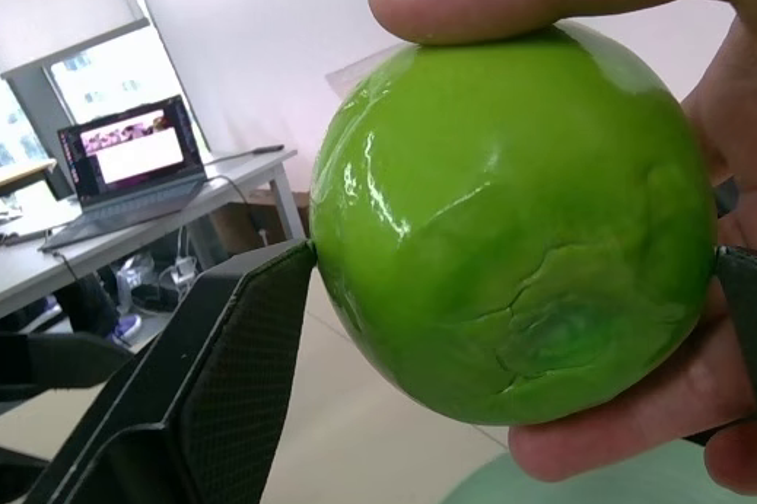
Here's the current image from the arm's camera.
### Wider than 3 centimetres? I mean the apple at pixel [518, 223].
Yes

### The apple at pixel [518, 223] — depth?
Roughly 0.081 metres from the viewpoint.

